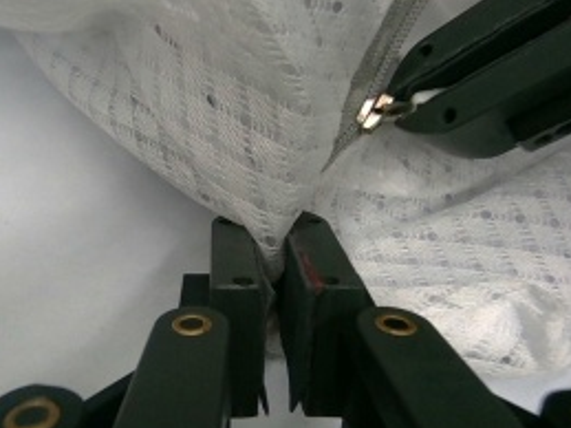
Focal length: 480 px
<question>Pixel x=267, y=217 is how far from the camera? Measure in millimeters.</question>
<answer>Estimated at 89 millimeters.</answer>
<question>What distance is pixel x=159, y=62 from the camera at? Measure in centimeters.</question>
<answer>8.4 centimeters.</answer>
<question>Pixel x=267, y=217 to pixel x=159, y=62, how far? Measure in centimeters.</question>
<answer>Straight line: 3.4 centimeters.</answer>
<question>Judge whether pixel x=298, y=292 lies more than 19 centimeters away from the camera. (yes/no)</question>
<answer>No.</answer>
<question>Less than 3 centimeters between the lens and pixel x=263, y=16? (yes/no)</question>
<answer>No.</answer>
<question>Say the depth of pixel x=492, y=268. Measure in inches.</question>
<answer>Looks like 4.9 inches.</answer>
